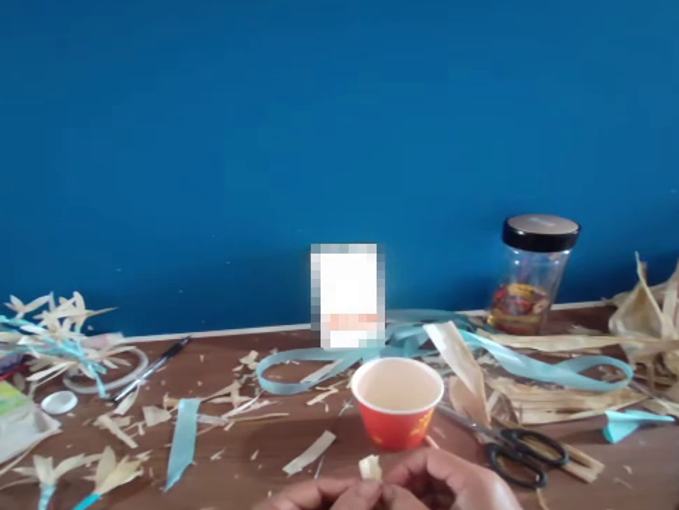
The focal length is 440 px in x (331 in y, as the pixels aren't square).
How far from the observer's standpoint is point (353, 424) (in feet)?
1.299

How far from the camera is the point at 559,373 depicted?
0.446 metres

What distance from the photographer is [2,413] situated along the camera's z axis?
1.371 feet

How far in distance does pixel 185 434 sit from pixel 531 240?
0.417 meters

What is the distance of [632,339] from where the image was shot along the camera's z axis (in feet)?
1.591

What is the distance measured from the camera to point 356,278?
1.628ft

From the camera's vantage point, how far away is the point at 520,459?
357mm

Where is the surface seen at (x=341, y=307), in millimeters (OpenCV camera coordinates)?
(3, 80, 490)

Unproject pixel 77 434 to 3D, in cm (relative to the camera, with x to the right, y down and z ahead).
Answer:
(-25.2, 23.0, 39.7)

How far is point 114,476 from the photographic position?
13.05 inches

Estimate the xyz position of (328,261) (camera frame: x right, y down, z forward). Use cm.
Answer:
(-1.3, 1.2, 48.7)

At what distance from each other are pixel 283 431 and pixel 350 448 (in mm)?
66

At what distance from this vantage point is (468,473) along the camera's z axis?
0.269 m

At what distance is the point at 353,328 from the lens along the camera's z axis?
0.509 m
